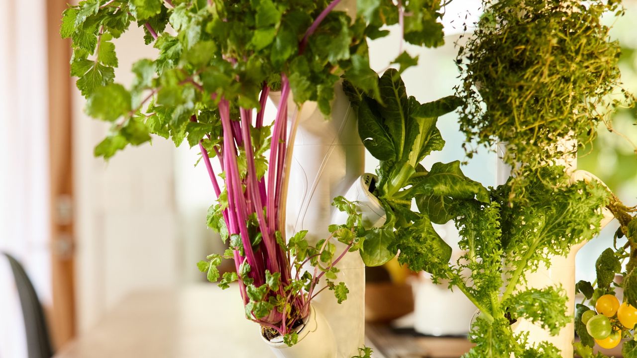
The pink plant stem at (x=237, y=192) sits 825 mm from the camera.
